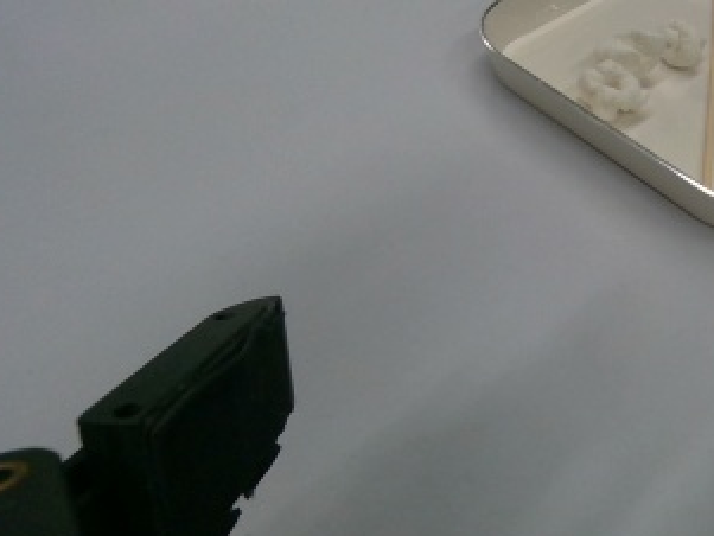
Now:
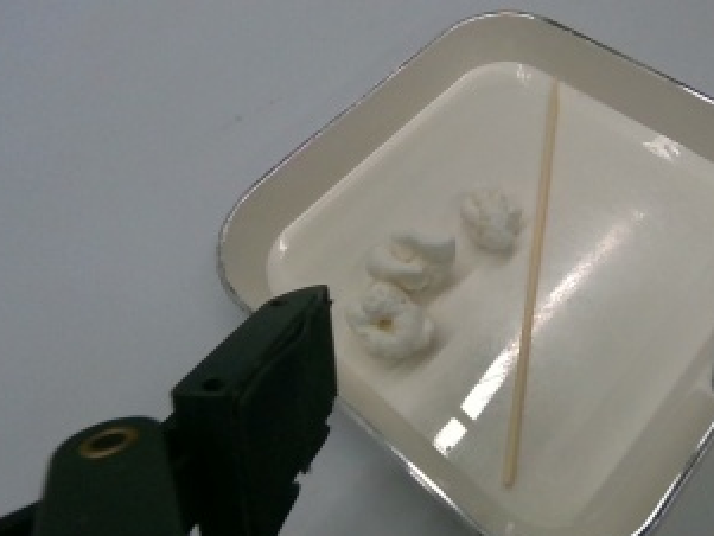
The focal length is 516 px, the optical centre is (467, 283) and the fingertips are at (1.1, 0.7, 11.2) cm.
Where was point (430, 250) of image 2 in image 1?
[650, 41]
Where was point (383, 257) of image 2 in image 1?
[612, 44]
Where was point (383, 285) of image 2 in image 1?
[611, 61]
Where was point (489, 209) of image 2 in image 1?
[688, 30]
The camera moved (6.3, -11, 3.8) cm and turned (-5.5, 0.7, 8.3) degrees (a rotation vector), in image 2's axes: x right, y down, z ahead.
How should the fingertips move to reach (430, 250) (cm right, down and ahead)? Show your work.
Same point in image 1: (650, 41)
Lens distortion: small
Corrected for the turn = (650, 41) rotated by (5.5, -0.7, -8.3) degrees = (610, -46)
Parallax in y = -46 - 250 = -296 px
Pixels from centre = -46 - 283 = -329 px
Depth = (focal length * move down - pixels from centre * move ahead) / parallax = (516 * (-11) - (-329) * 3.8) / (-296) = (-5676 - (-1250.2)) / (-296) = -4425.8 / (-296) = 15.0 cm
Right of the camera = (x - centre x) * depth / focal length = (430 - 467) * 15.0 / 516 = -1.1 cm
Down from the camera = (y - centre y) * depth / focal length = (250 - 283) * 15.0 / 516 = -1.0 cm
Offset = (right, down, depth) - fingertips = (-1.1, -1.0, 15.0) - (1.1, 0.7, 11.2) = (-2.2, -1.7, 3.8) cm
Between the fingers? no
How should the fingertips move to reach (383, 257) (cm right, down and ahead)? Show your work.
Same point in image 1: (612, 44)
Lens distortion: small
Corrected for the turn = (612, 44) rotated by (5.5, -0.7, -8.3) degrees = (571, -38)
Parallax in y = -38 - 257 = -295 px
Pixels from centre = -38 - 283 = -321 px
Depth = (focal length * move down - pixels from centre * move ahead) / parallax = (516 * (-11) - (-321) * 3.8) / (-295) = (-5676 - (-1219.8)) / (-295) = -4456.2 / (-295) = 15.1 cm
Right of the camera = (x - centre x) * depth / focal length = (383 - 467) * 15.1 / 516 = -2.5 cm
Down from the camera = (y - centre y) * depth / focal length = (257 - 283) * 15.1 / 516 = -0.8 cm
Offset = (right, down, depth) - fingertips = (-2.5, -0.8, 15.1) - (1.1, 0.7, 11.2) = (-3.6, -1.5, 3.9) cm
Between the fingers? no
